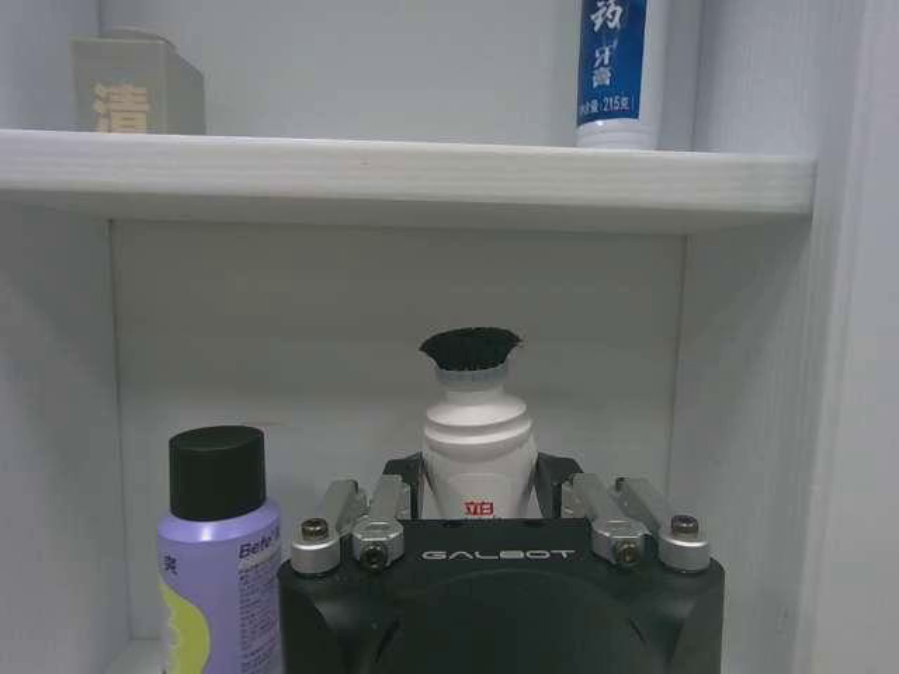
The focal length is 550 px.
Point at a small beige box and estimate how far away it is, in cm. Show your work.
Position in the image: (134, 84)
Edge pixels: (75, 82), (202, 82)
Size in pixels = 202 - 75 = 127 px
Real size ≈ 4.4 cm
Depth = focal length × real size / size in pixels = 550 × 4.4 / 127 = 19.1 cm
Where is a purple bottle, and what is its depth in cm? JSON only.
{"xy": [218, 563], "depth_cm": 19.3}
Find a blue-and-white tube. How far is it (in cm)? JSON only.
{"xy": [618, 63], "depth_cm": 21.6}
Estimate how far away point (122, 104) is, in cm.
19.1
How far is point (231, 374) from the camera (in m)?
0.26
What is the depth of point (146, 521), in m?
0.27
